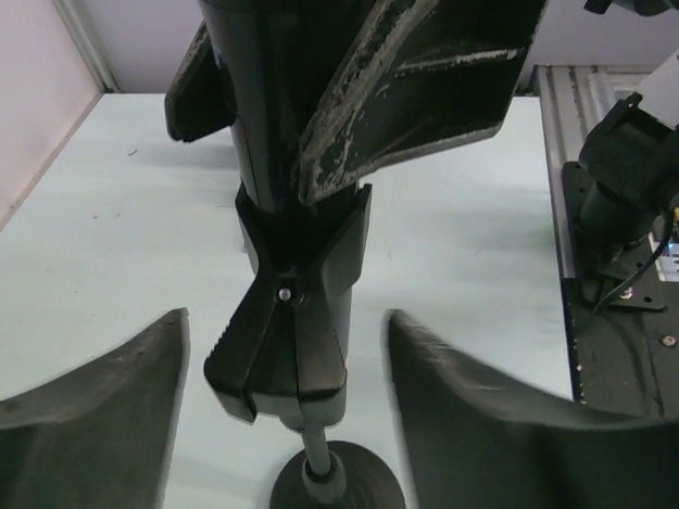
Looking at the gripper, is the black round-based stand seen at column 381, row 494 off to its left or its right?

Right.

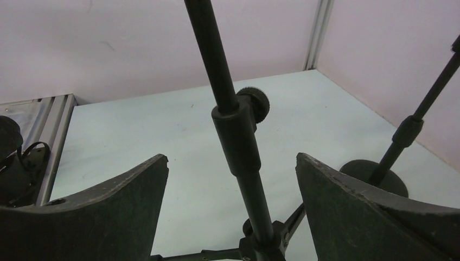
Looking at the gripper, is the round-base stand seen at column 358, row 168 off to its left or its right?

Right.

